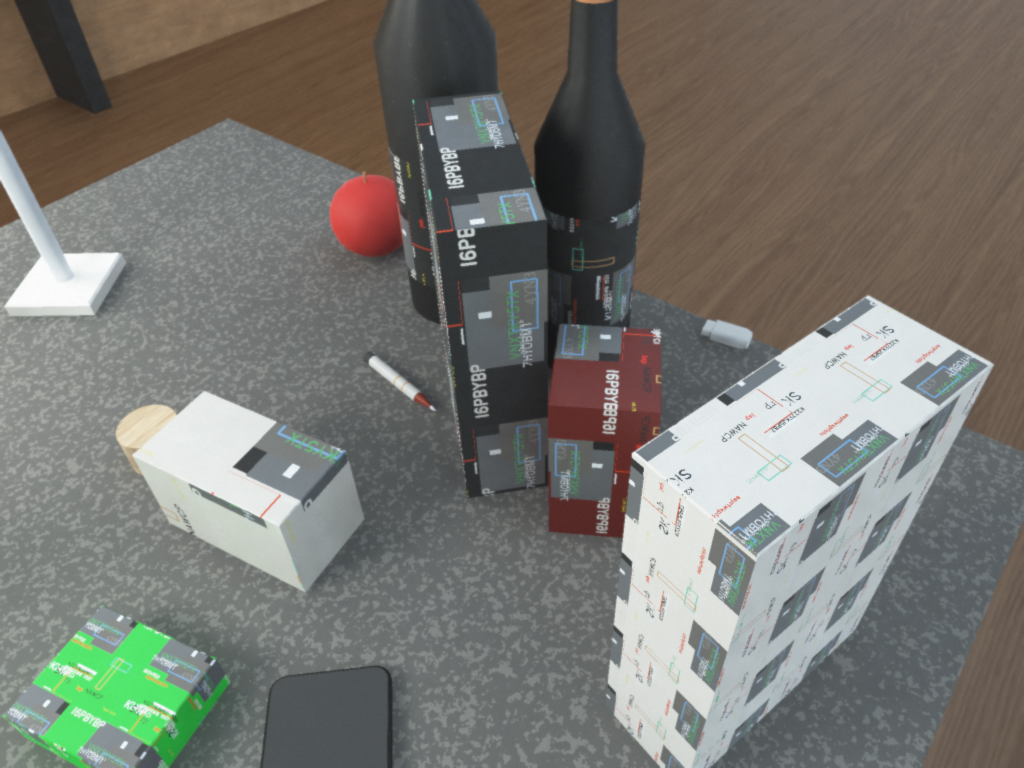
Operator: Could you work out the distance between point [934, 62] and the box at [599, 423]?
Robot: My estimate is 294.8 centimeters.
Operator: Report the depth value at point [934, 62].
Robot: I'd estimate 280.0 centimeters.
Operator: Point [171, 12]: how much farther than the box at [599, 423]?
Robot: My estimate is 252.2 centimeters.
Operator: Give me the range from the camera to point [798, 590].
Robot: It's roughly 34.1 centimeters from the lens.
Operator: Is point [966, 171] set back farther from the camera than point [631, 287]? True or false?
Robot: true
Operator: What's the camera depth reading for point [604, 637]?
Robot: 49.6 centimeters from the camera.
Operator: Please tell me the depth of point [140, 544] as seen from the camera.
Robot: 55.7 centimeters, roughly.
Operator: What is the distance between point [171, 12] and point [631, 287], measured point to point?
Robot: It comes to 301.8 centimeters.
